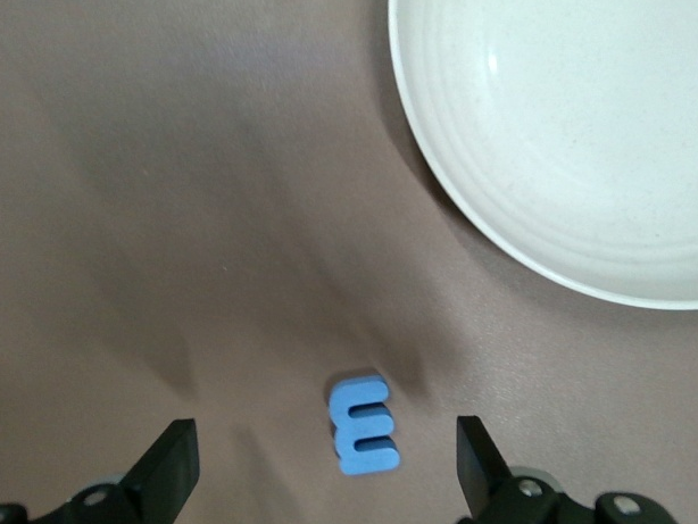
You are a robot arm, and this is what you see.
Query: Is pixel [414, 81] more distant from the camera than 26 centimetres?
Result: no
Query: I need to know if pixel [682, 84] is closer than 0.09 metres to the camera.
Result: no
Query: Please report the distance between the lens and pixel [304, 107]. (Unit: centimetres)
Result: The depth is 17.0 centimetres.
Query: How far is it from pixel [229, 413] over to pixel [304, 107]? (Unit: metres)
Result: 0.126 metres
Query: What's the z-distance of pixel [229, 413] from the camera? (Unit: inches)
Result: Estimated at 7.0 inches.
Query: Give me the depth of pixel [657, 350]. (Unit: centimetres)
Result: 17.3 centimetres, roughly.
